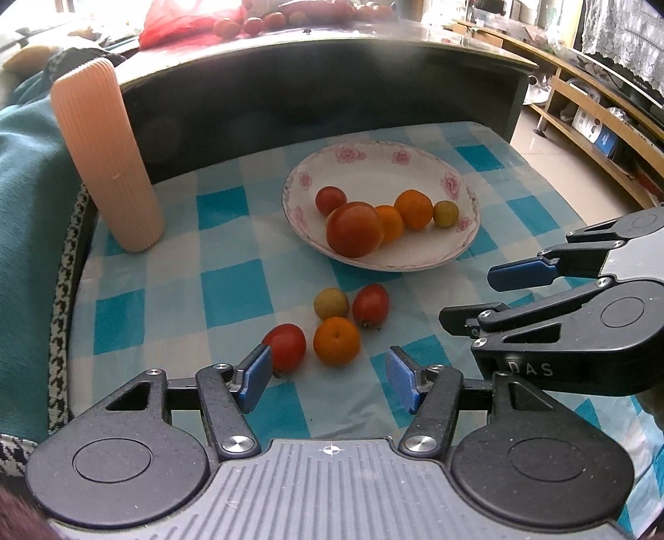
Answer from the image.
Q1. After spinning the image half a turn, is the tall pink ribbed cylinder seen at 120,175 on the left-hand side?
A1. No

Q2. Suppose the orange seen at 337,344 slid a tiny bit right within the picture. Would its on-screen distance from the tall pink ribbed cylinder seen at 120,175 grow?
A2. Yes

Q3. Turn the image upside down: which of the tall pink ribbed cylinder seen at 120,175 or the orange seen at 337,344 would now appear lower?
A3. The tall pink ribbed cylinder

